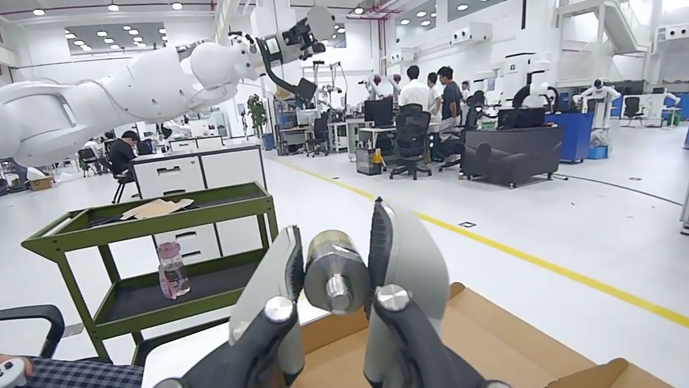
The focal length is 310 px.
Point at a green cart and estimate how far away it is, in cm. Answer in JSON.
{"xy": [133, 305], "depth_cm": 110.1}
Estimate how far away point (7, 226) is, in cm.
325.9
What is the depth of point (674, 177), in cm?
277.8
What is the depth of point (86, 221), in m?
1.035
